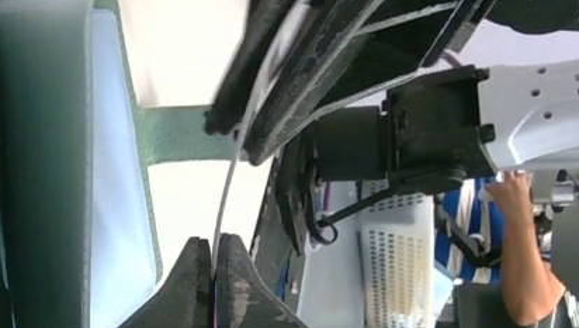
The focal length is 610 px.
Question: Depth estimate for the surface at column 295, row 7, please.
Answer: 137 mm

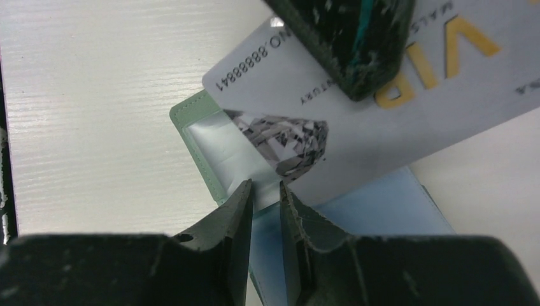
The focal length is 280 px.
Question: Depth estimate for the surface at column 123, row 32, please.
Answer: 155 mm

